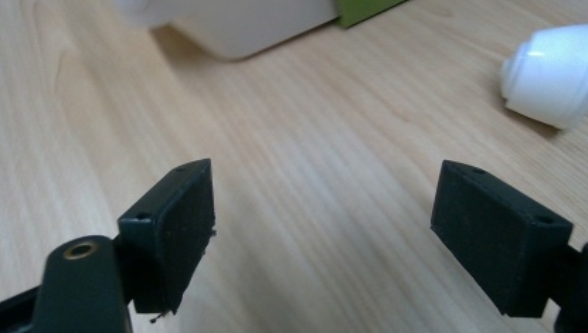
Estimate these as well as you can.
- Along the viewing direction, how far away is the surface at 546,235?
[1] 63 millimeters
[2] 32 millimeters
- [1] 63 millimeters
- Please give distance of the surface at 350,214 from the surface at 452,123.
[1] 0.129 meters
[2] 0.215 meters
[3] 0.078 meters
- [3] 0.078 meters
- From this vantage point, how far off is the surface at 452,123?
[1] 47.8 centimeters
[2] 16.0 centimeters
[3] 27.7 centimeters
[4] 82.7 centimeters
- [2] 16.0 centimeters
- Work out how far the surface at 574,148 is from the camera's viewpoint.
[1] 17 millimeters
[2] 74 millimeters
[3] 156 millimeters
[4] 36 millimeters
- [3] 156 millimeters
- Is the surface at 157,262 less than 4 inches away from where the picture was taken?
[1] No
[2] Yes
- [2] Yes
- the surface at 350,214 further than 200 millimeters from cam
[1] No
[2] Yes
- [1] No
